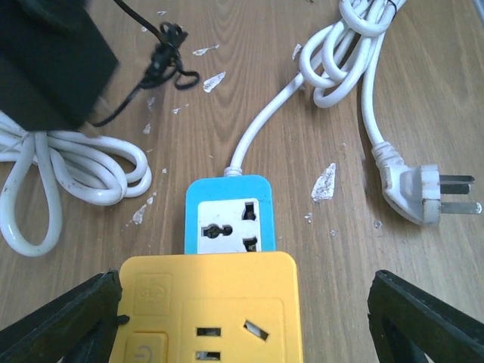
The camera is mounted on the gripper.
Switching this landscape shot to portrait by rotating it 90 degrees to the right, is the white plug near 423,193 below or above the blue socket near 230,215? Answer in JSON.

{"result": "below"}

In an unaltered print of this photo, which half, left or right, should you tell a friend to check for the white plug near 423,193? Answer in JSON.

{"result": "right"}

